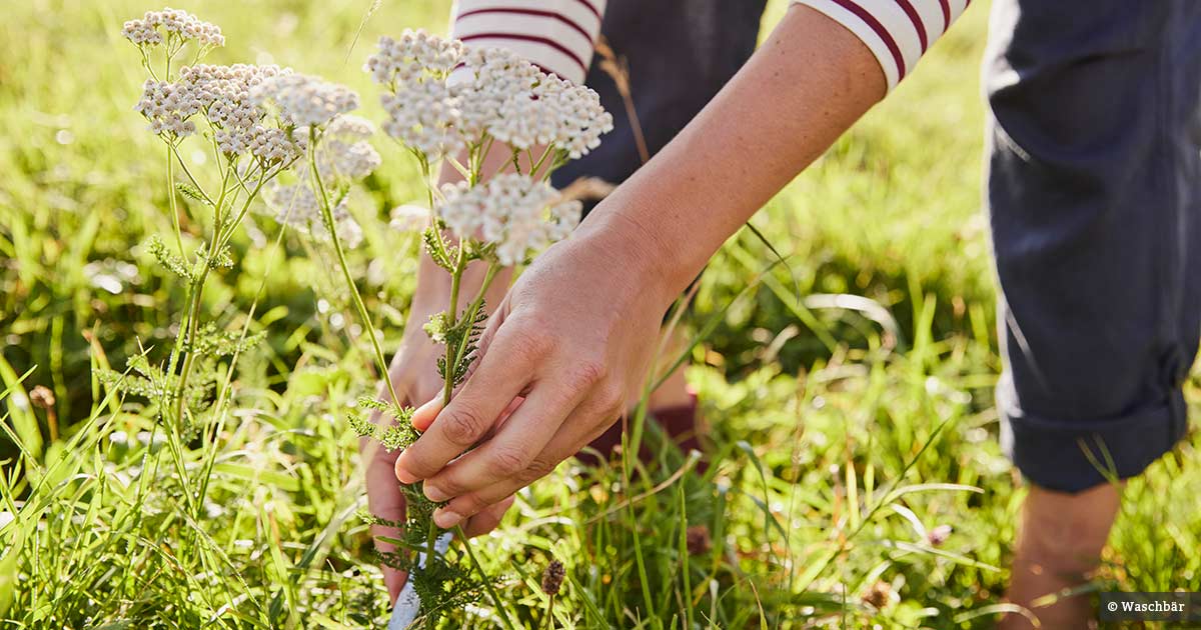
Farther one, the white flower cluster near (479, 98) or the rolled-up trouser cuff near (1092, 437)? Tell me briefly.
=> The more distant is the rolled-up trouser cuff.
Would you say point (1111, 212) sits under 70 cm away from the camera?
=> no
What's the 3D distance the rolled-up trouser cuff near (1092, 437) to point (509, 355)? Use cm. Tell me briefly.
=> It comes to 67.9 cm.
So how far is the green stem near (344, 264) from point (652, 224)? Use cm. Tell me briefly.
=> 21.4 cm
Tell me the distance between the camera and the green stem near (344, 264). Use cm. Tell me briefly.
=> 90.8 cm or so.
